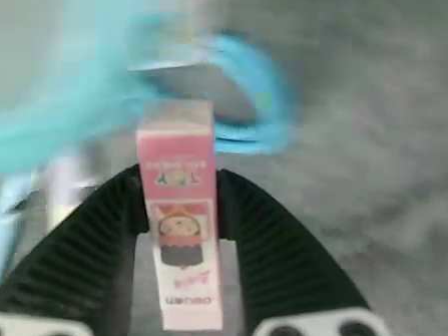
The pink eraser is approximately 19 millimetres in width.
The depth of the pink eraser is 125 millimetres.
